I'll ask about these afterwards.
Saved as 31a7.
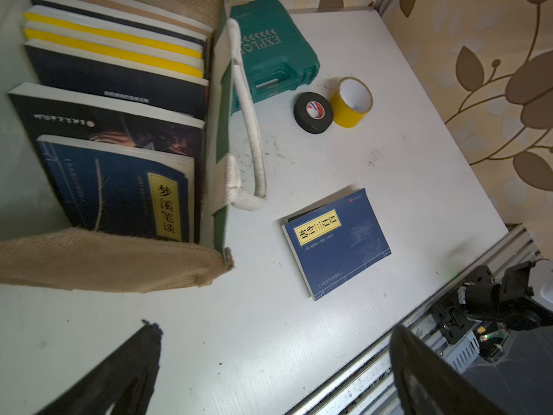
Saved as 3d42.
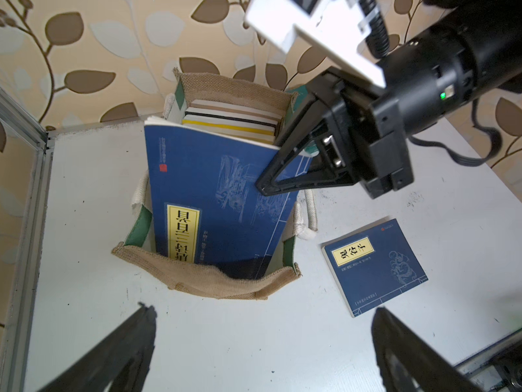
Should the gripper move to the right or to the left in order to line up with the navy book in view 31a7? left
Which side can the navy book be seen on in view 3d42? right
